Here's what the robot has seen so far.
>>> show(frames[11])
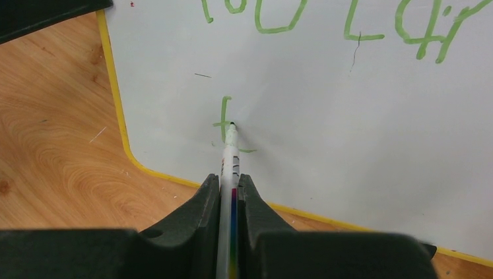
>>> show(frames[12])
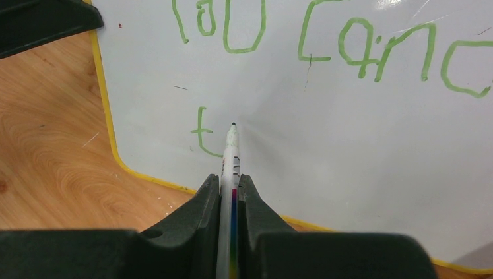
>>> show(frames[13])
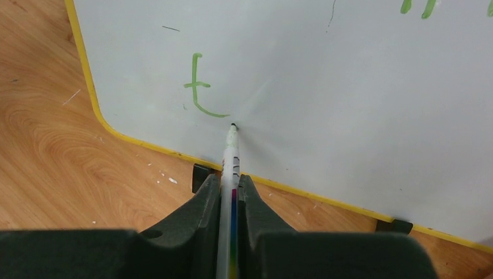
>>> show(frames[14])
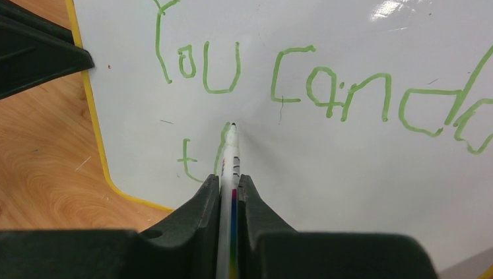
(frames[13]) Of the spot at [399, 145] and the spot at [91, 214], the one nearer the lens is the spot at [399, 145].
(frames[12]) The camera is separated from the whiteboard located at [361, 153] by 20 cm.
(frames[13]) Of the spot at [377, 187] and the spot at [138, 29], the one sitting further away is the spot at [377, 187].
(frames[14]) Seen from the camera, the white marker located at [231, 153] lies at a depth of 17 cm.
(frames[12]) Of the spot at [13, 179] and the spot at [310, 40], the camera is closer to the spot at [310, 40].
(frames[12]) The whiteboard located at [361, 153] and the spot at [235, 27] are 12 cm apart.
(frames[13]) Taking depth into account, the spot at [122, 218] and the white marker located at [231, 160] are 15 cm apart.
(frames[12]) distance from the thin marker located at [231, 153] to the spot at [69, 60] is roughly 30 cm
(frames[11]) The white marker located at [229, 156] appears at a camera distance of 17 cm.
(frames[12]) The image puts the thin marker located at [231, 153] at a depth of 17 cm.
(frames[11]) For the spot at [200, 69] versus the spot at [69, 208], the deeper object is the spot at [69, 208].
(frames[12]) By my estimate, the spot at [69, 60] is 35 cm from the camera.
